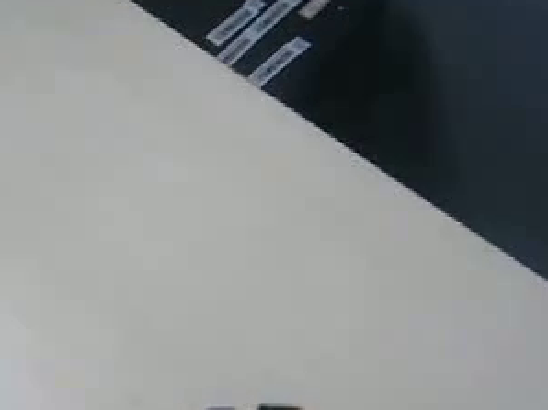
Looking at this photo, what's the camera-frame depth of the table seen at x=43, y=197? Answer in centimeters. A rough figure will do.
53 cm

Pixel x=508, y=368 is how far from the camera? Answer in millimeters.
476 mm

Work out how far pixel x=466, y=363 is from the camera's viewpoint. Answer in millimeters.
477 mm

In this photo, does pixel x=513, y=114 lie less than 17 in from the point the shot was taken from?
no

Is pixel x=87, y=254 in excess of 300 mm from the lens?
yes

